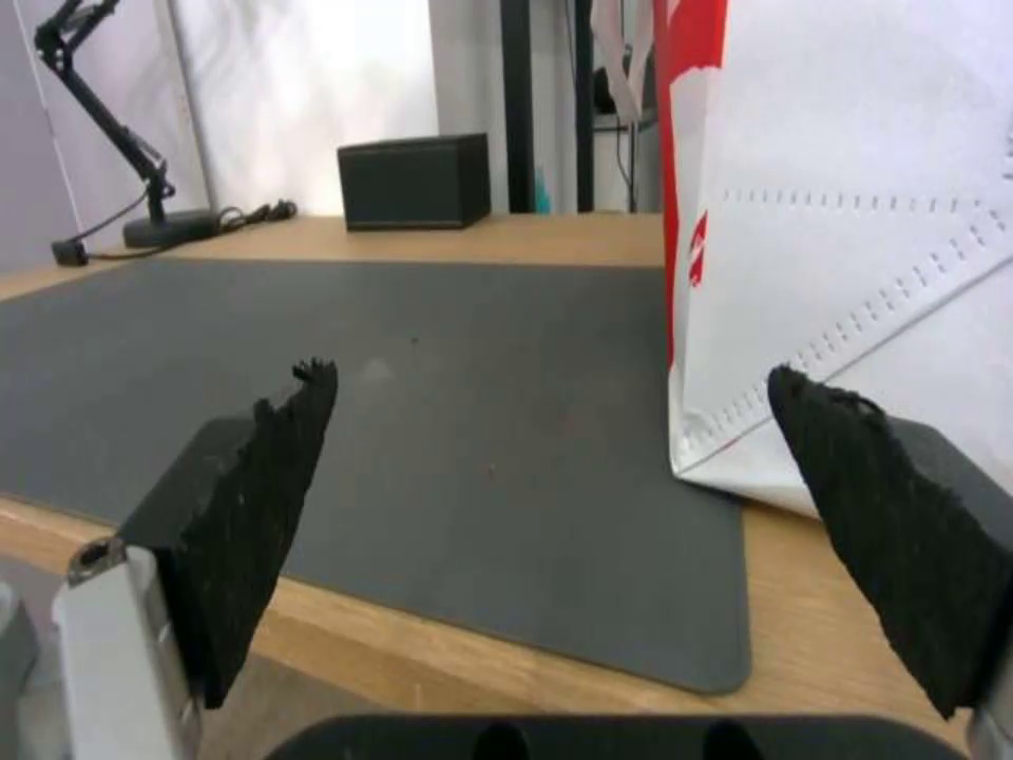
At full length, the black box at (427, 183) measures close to 229 mm.
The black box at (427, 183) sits 743 mm from the camera.
